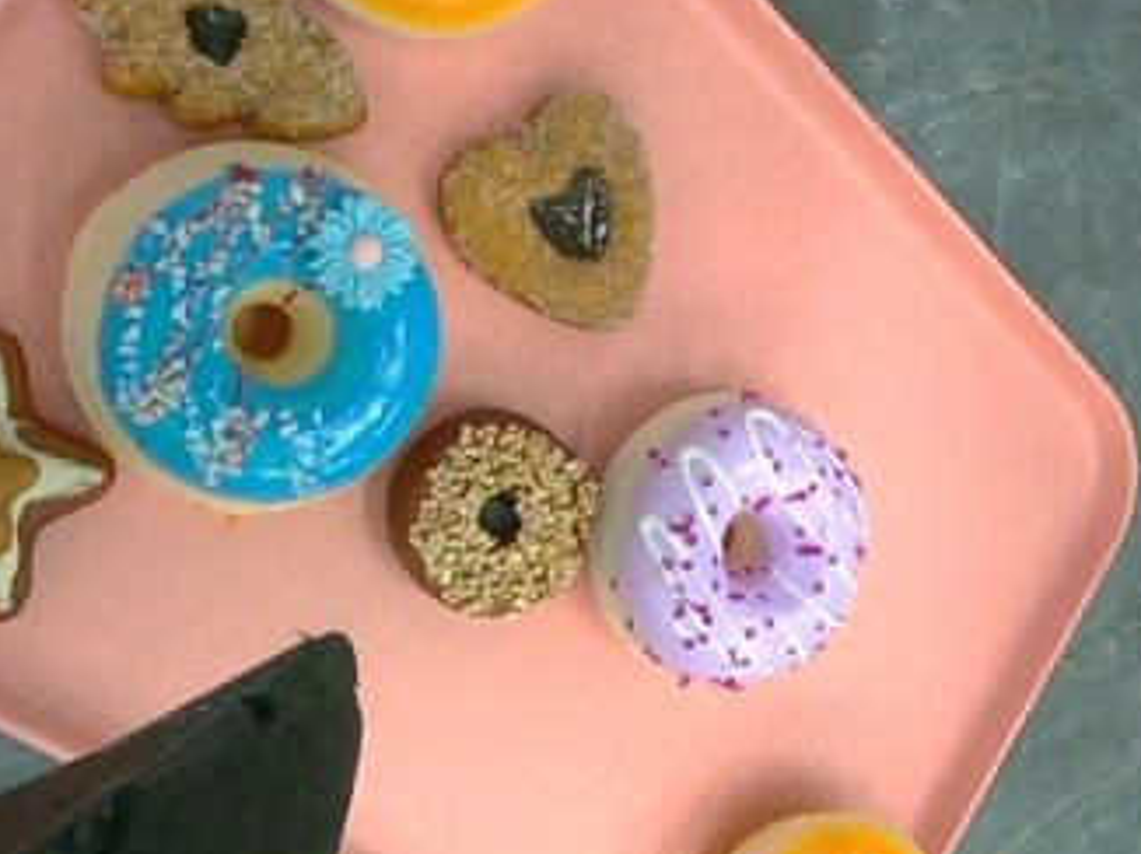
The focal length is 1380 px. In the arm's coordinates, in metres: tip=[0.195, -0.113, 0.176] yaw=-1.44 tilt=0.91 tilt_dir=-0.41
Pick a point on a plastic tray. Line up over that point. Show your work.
Plastic tray: at (547, 810)
Going straight down, the gripper lands at: (311, 507)
Error right in the picture ≈ 0.053 m
Error up in the picture ≈ -0.077 m
Picture right, in the arm's axes = (cos(yaw), sin(yaw)) = (cos(-1.44), sin(-1.44)) = (0.130, -0.991)
Picture up, in the arm's axes = (-sin(yaw), cos(yaw)) = (0.991, 0.130)
Move = error right × picture right + error up × picture up = 0.053 × (0.130, -0.991) + (-0.077) × (0.991, 0.130) = (-0.069, -0.063) m
New position = tip + move = (0.195, -0.113) + (-0.069, -0.063) = (0.126, -0.176) m
Distance to move = √((-0.069)² + (-0.063)²) = 0.093 m
Lined up already (within 0.02 m)? 0.093 ≥ 0.02, so no
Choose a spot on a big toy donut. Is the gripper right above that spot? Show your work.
Big toy donut: at (726, 537)
Going straight down, the gripper lands at: (311, 507)
Error right in the picture ≈ 0.091 m
Error up in the picture ≈ -0.011 m
Picture right, in the arm's axes = (cos(yaw), sin(yaw)) = (cos(-1.44), sin(-1.44)) = (0.130, -0.991)
Picture up, in the arm's axes = (-sin(yaw), cos(yaw)) = (0.991, 0.130)
Move = error right × picture right + error up × picture up = 0.091 × (0.130, -0.991) + (-0.011) × (0.991, 0.130) = (0.001, -0.092) m
New position = tip + move = (0.195, -0.113) + (0.001, -0.092) = (0.196, -0.205) m
Distance to move = √(0.001² + (-0.092)²) = 0.092 m
Lined up (within 0.02 m)? 0.092 ≥ 0.02, so no
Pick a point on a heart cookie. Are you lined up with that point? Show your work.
Heart cookie: at (547, 204)
Going straight down, the gripper lands at: (311, 507)
Error right in the picture ≈ 0.050 m
Error up in the picture ≈ 0.064 m
Picture right, in the arm's axes = (cos(yaw), sin(yaw)) = (cos(-1.44), sin(-1.44)) = (0.130, -0.991)
Picture up, in the arm's axes = (-sin(yaw), cos(yaw)) = (0.991, 0.130)
Move = error right × picture right + error up × picture up = 0.050 × (0.130, -0.991) + 0.064 × (0.991, 0.130) = (0.070, -0.041) m
New position = tip + move = (0.195, -0.113) + (0.070, -0.041) = (0.265, -0.154) m
Distance to move = √(0.070² + (-0.041)²) = 0.081 m
Lined up (within 0.02 m)? 0.081 ≥ 0.02, so no
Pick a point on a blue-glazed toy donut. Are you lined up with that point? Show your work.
Blue-glazed toy donut: at (250, 320)
Going straight down, the gripper lands at: (311, 507)
Error right in the picture ≈ -0.014 m
Error up in the picture ≈ 0.039 m
Picture right, in the arm's axes = (cos(yaw), sin(yaw)) = (cos(-1.44), sin(-1.44)) = (0.130, -0.991)
Picture up, in the arm's axes = (-sin(yaw), cos(yaw)) = (0.991, 0.130)
Move = error right × picture right + error up × picture up = -0.014 × (0.130, -0.991) + 0.039 × (0.991, 0.130) = (0.037, 0.019) m
New position = tip + move = (0.195, -0.113) + (0.037, 0.019) = (0.232, -0.094) m
Distance to move = √(0.037² + 0.019²) = 0.042 m
Lined up (within 0.02 m)? 0.042 ≥ 0.02, so no
